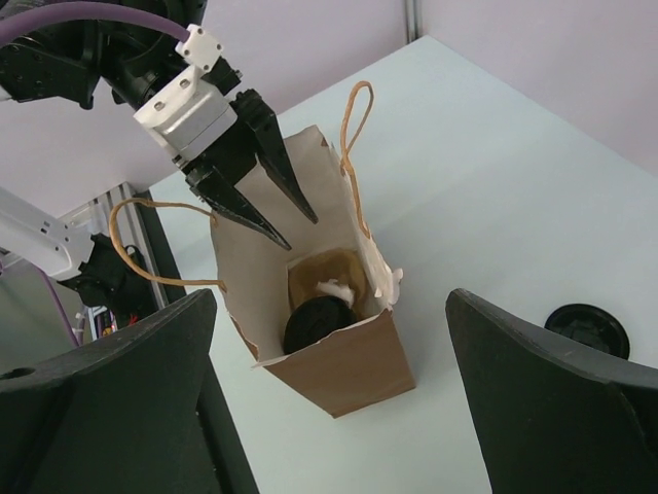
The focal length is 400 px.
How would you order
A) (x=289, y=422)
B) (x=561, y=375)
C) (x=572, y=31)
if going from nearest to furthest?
1. (x=561, y=375)
2. (x=289, y=422)
3. (x=572, y=31)

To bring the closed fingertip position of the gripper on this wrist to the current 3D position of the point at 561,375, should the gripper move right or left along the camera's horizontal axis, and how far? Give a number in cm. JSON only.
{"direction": "right", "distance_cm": 4.4}

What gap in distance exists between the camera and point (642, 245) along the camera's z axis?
1.760 feet

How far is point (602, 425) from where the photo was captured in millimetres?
64

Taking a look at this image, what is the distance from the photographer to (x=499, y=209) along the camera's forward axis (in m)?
0.62

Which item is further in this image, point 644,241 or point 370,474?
point 644,241

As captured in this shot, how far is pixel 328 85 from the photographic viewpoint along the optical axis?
36.80 inches

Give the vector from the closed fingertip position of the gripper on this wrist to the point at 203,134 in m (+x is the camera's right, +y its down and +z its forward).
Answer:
(-0.083, -0.091, 0.108)

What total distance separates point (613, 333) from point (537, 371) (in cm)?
49.1

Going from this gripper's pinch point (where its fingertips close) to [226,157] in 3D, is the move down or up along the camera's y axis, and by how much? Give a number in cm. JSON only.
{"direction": "up", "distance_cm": 8.8}

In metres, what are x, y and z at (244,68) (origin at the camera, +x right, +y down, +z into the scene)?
(-0.182, -0.369, 0.813)

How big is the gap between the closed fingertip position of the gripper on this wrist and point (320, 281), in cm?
44.5

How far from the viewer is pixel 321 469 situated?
48.1 centimetres

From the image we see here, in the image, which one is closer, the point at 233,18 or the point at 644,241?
the point at 644,241

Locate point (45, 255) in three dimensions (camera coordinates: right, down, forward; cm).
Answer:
(-36.8, 0.7, 50.9)

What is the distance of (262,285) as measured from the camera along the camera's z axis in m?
0.45

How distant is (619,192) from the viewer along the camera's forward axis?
586 millimetres

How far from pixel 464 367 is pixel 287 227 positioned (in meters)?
0.41

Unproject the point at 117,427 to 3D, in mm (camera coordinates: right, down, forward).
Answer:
(-45, 37, 83)

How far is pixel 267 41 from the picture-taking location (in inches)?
31.42

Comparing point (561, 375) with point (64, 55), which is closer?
point (561, 375)

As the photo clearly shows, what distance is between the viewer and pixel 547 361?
0.265ft

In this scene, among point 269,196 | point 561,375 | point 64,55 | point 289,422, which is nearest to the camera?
point 561,375

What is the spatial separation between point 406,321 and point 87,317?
1.772 ft

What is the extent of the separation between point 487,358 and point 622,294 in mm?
515

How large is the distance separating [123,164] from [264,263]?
1.780ft
